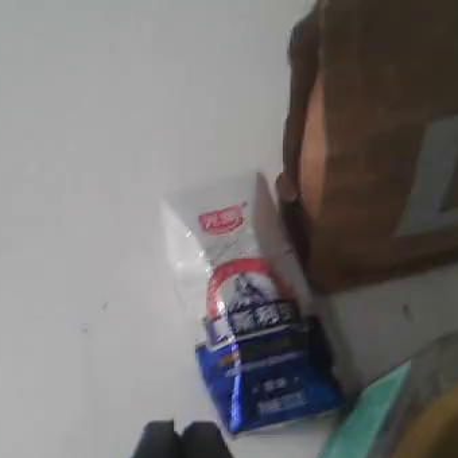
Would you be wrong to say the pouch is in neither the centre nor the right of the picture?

yes

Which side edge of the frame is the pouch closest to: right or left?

right

